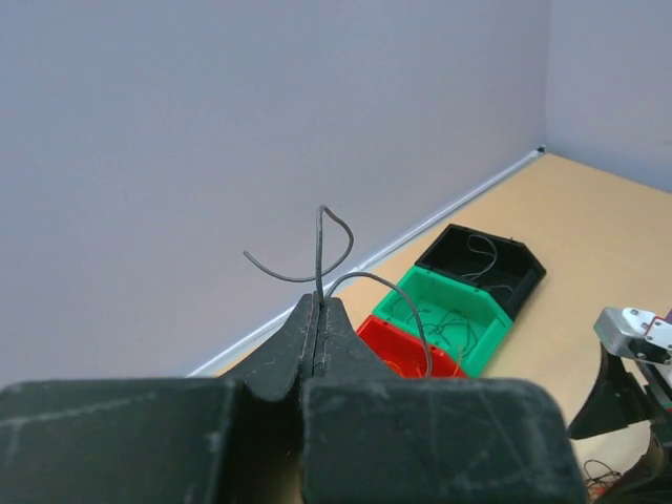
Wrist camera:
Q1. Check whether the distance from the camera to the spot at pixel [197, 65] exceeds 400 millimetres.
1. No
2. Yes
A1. 2

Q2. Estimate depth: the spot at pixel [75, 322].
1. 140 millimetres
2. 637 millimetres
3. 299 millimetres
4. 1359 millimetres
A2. 2

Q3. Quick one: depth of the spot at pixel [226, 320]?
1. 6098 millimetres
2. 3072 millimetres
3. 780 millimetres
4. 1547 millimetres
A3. 3

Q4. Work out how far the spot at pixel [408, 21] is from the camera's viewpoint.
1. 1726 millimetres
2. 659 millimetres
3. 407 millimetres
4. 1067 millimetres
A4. 2

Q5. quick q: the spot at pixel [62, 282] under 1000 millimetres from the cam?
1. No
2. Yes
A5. 2

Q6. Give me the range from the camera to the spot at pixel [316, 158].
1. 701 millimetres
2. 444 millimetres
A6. 1

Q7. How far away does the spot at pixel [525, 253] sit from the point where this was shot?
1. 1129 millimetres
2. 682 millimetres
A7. 2

